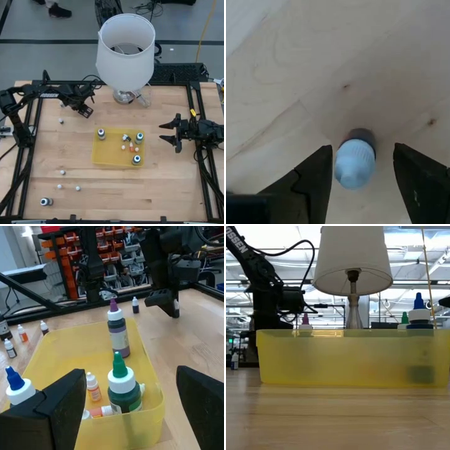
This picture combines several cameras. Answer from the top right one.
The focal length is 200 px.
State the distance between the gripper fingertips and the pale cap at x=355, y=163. 2.5 cm.
